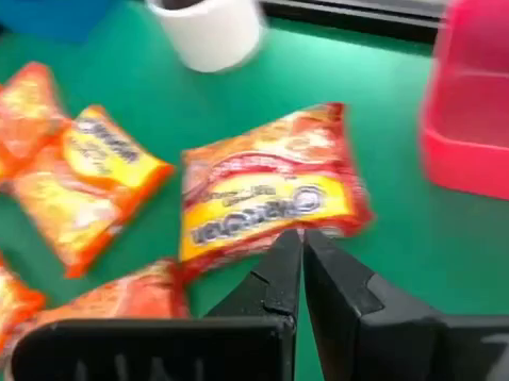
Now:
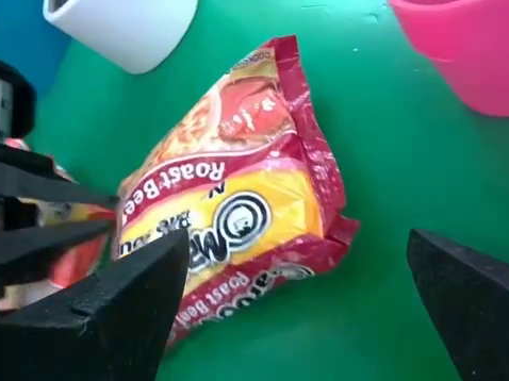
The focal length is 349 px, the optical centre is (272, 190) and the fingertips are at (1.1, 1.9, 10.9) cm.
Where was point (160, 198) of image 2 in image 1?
[244, 171]
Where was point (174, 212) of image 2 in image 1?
[259, 183]
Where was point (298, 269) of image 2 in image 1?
[336, 231]
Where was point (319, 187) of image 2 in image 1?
[355, 193]
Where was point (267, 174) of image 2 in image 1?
[326, 178]
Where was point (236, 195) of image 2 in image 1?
[307, 185]
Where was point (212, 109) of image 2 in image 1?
[287, 128]
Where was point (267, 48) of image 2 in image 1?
[326, 105]
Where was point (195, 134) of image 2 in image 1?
[273, 140]
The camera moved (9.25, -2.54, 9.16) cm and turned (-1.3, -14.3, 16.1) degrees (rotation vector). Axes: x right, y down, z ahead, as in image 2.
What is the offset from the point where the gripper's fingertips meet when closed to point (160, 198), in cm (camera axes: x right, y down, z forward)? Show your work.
In image 1: (244, 171)
Lens distortion: small
Corrected for the turn = (244, 171) rotated by (1.3, 14.3, -16.1) degrees = (325, 159)
Parallax in x = 325 − 160 = 165 px
Pixels from centre = 325 − 272 = 53 px
Depth = (focal length × move right − pixels from centre × move ahead) ÷ parallax = (349 × 9.25 − 53 × 9.16) ÷ 165 = (3228.25 − 485.48) ÷ 165 = 2742.77 ÷ 165 = 16.6 cm
Right of the camera = (x − centre x) × depth ÷ focal length = (160 − 272) × 16.6 ÷ 349 = -5.3 cm
Down from the camera = (y − centre y) × depth ÷ focal length = (198 − 190) × 16.6 ÷ 349 = 0.4 cm
From the fingertips = (right, down, depth) − fingertips = (-5.3, 0.4, 16.6) − (1.1, 1.9, 10.9) = (-6.4, -1.5, 5.7) cm
If I closed now, would that point be between the fingertips? no
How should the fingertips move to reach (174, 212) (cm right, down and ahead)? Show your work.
In image 1: (259, 183)
Lens distortion: small
Corrected for the turn = (259, 183) rotated by (1.3, 14.3, -16.1) degrees = (343, 166)
Parallax in x = 343 − 174 = 169 px
Pixels from centre = 343 − 272 = 71 px
Depth = (focal length × move right − pixels from centre × move ahead) ÷ parallax = (349 × 9.25 − 71 × 9.16) ÷ 169 = (3228.25 − 650.36) ÷ 169 = 2577.89 ÷ 169 = 15.3 cm
Right of the camera = (x − centre x) × depth ÷ focal length = (174 − 272) × 15.3 ÷ 349 = -4.3 cm
Down from the camera = (y − centre y) × depth ÷ focal length = (212 − 190) × 15.3 ÷ 349 = 1.0 cm
From the fingertips = (right, down, depth) − fingertips = (-4.3, 1.0, 15.3) − (1.1, 1.9, 10.9) = (-5.4, -0.9, 4.4) cm
If I closed now, would that point be between the fingertips? no
